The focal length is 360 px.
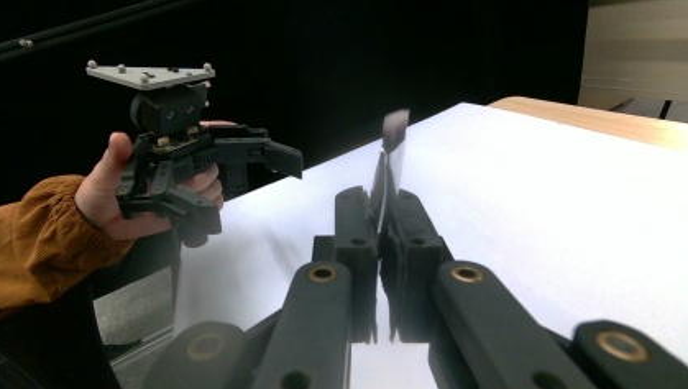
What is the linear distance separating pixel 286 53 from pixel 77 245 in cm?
86.6

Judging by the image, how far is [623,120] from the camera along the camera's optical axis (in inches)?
18.10

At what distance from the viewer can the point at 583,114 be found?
50.5 centimetres

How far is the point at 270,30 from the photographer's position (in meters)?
1.000

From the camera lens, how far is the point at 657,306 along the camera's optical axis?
219 millimetres

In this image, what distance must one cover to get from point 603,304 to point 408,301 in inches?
8.54

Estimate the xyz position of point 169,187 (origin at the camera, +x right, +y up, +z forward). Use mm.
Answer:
(-121, 5, 246)

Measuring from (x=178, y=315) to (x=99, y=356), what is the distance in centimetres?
16.8

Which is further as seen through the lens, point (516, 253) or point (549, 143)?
point (549, 143)

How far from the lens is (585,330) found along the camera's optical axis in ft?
0.200

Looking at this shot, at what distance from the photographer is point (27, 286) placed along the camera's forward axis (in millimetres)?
297

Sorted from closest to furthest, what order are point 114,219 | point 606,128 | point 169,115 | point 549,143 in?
point 169,115, point 114,219, point 549,143, point 606,128

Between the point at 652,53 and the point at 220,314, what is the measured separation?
1622 millimetres

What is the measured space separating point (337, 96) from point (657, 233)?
95.2 centimetres

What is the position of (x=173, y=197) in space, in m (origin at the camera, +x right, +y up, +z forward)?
(-0.111, -0.002, 0.230)

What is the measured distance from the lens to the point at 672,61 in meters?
1.208

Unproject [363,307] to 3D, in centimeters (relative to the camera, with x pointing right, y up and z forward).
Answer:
(0.5, -2.7, 8.5)

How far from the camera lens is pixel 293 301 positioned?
0.220 ft

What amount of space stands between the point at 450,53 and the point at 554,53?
321mm

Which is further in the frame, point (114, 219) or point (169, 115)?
point (114, 219)

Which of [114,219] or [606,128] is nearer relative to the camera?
[114,219]

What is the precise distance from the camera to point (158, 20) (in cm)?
92.1

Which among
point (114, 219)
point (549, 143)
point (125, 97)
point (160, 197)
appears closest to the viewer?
point (160, 197)
